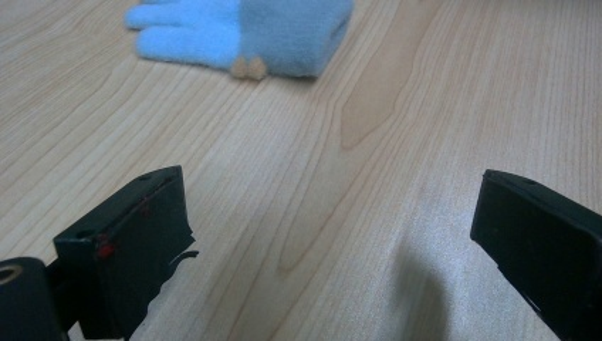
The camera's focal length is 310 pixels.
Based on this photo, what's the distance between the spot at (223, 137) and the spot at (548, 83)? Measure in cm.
16.6
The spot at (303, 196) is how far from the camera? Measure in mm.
125
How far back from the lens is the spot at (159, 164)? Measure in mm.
133
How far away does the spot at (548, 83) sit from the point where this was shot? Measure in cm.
15.7
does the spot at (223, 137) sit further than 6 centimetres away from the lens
yes
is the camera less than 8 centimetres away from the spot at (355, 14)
no
